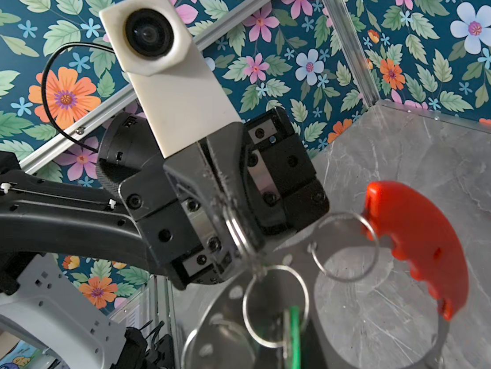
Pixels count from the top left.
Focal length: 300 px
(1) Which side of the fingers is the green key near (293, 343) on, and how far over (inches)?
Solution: 0.1 in right
